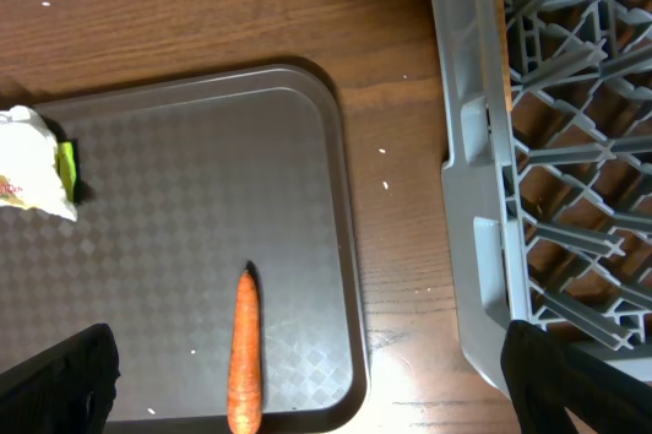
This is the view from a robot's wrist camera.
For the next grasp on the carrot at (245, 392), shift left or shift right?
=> Left.
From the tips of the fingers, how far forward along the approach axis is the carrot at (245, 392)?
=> 15.3 cm.
